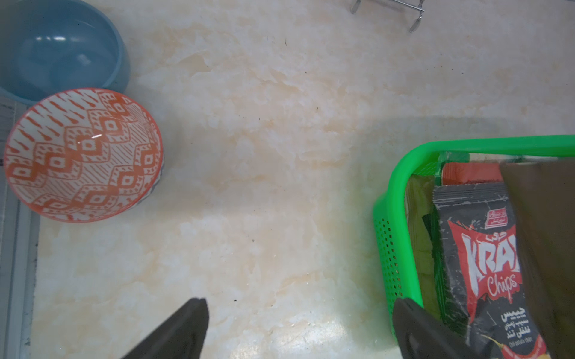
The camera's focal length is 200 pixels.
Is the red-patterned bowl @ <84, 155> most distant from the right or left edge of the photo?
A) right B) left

A) right

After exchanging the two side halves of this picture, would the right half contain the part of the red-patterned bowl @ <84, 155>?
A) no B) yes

B) yes

